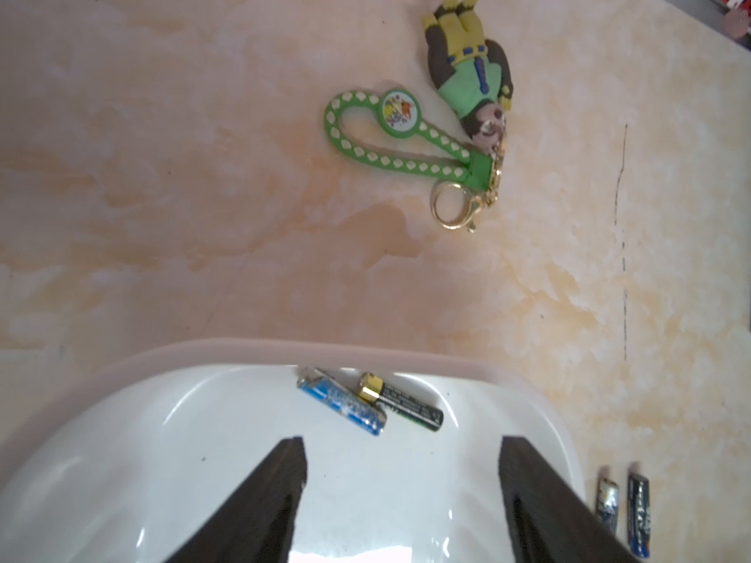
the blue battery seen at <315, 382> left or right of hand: left
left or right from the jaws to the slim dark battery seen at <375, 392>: left
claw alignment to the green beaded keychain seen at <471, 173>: right by 37 millimeters / up by 55 millimeters
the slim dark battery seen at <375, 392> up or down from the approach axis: down
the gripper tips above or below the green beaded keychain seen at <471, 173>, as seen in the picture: below
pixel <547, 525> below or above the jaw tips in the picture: below
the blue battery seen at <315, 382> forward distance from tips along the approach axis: 40 millimeters
